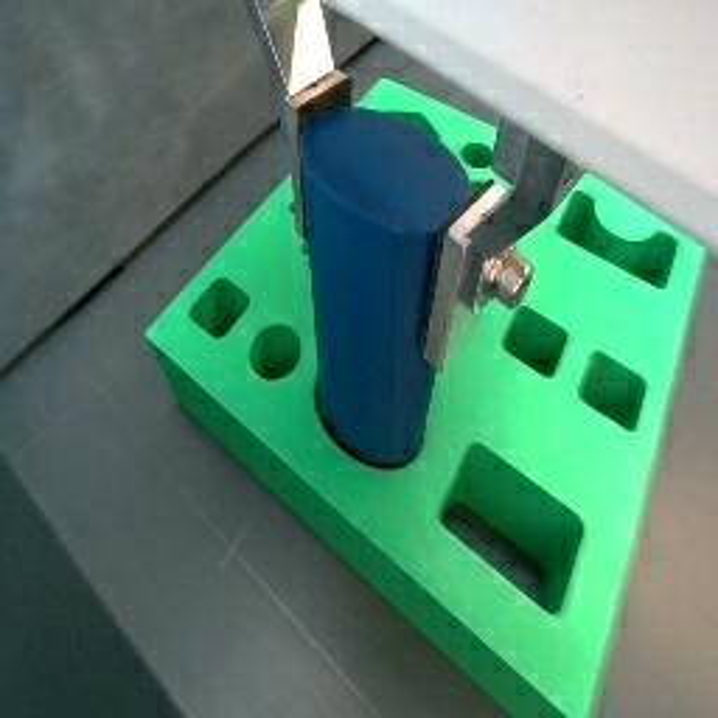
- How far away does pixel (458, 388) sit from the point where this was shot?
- It's about 21 centimetres away.
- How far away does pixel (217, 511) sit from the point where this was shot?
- It's about 24 centimetres away.
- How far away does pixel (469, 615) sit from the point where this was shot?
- It's about 16 centimetres away.
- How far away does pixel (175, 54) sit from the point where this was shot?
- It's about 34 centimetres away.
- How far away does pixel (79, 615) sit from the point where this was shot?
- It's about 19 centimetres away.
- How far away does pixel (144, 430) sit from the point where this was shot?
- It's about 26 centimetres away.
